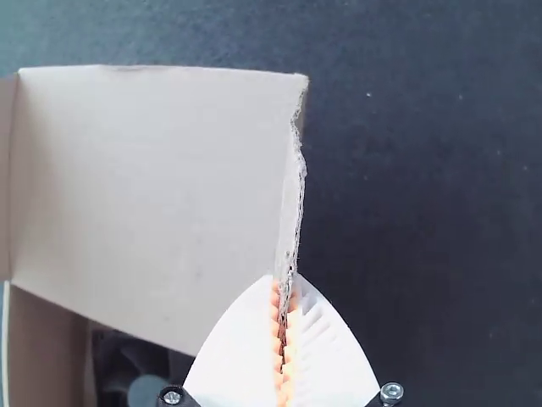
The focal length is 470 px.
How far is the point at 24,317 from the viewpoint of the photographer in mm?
245

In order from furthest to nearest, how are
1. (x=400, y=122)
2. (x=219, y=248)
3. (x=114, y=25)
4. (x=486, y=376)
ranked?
(x=114, y=25) → (x=400, y=122) → (x=486, y=376) → (x=219, y=248)

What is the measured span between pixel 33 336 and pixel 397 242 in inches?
9.42

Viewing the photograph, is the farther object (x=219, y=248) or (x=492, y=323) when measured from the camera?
(x=492, y=323)

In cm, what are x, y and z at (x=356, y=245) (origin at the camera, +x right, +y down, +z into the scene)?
(4.8, 1.9, 27.8)

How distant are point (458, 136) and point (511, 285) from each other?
0.327ft

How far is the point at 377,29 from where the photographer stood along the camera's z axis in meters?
0.292

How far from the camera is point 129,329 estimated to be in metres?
0.206

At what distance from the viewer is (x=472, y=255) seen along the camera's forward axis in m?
0.260

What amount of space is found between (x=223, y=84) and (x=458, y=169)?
16.4cm

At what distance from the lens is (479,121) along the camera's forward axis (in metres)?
0.268

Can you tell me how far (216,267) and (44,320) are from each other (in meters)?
0.160

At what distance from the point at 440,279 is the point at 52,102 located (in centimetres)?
23.8

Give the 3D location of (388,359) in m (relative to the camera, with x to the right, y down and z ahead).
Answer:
(0.067, 0.089, 0.264)

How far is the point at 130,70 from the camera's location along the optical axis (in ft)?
0.606

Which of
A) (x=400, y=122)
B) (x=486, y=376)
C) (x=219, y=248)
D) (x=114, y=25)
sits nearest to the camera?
(x=219, y=248)

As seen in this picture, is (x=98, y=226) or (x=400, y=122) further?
(x=400, y=122)

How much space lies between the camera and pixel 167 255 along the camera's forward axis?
19.2 centimetres

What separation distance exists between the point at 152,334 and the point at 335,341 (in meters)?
0.113

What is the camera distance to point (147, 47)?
0.335 metres

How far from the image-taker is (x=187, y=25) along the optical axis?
1.080 feet

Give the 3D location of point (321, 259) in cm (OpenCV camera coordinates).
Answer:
(2.7, 2.7, 28.2)
